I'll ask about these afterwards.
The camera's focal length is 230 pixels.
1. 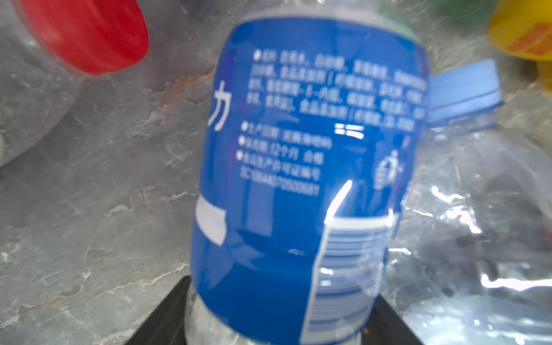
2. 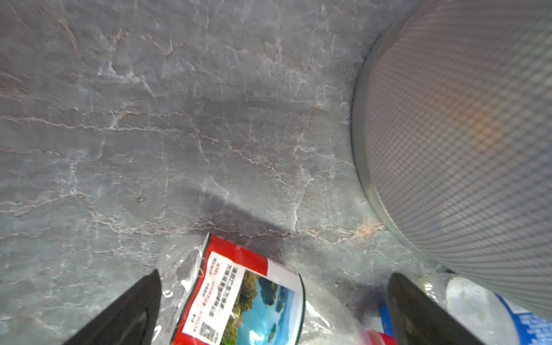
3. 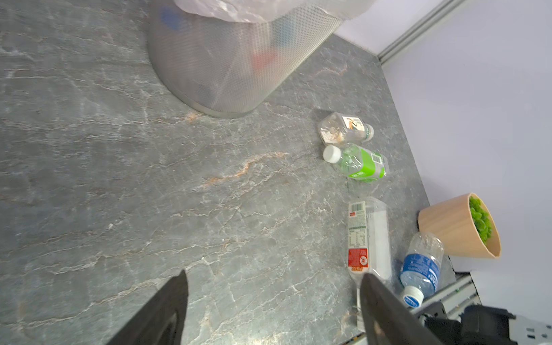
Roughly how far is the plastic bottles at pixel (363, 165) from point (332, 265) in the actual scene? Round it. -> around 7 in
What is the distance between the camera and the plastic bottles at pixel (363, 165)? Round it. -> around 18 in
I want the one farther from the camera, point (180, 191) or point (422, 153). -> point (422, 153)
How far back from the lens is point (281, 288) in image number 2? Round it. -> around 5 in
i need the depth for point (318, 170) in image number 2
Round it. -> around 7 in
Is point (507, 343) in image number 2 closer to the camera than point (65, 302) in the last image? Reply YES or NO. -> YES
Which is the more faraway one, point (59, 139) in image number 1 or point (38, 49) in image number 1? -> point (59, 139) in image number 1
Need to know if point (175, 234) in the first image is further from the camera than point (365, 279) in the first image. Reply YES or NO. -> YES
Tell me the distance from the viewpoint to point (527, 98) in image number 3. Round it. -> around 23 in
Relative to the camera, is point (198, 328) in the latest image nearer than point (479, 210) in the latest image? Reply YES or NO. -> YES
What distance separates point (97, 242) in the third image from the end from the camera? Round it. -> around 5 in
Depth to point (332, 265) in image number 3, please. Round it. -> around 16 in
